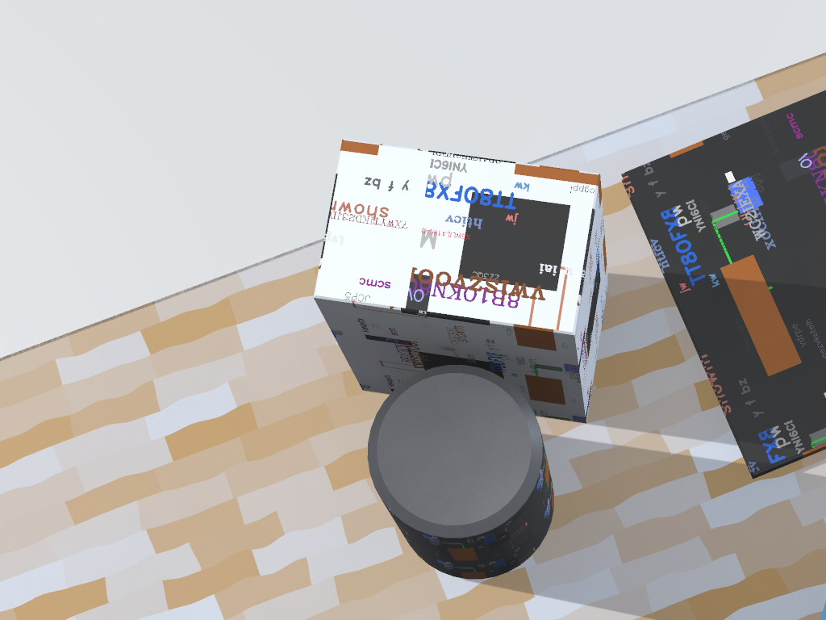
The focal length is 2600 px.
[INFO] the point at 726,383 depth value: 1.084 m
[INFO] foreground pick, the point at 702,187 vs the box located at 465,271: the box located at 465,271
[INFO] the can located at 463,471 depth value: 0.971 m
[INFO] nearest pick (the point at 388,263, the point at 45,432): the point at 388,263
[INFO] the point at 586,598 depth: 1.078 m
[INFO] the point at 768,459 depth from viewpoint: 1.075 m
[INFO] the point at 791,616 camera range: 1.069 m
